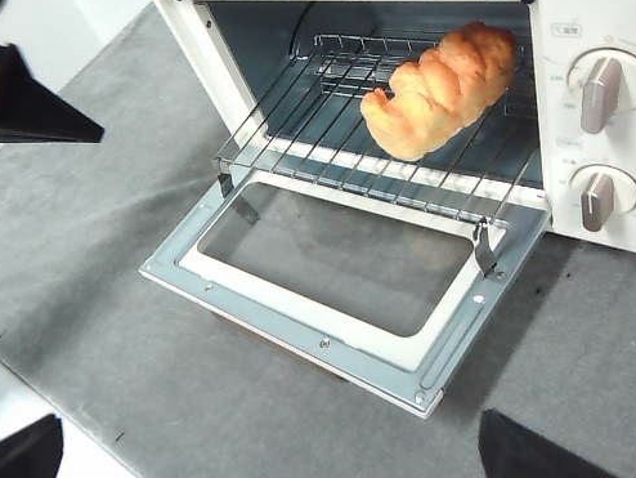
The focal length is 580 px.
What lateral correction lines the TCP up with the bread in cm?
right by 11.1 centimeters
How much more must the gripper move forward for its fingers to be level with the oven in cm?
approx. 35.1 centimeters
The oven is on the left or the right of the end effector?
right
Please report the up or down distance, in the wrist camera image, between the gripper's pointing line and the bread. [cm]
up by 5.6 centimeters
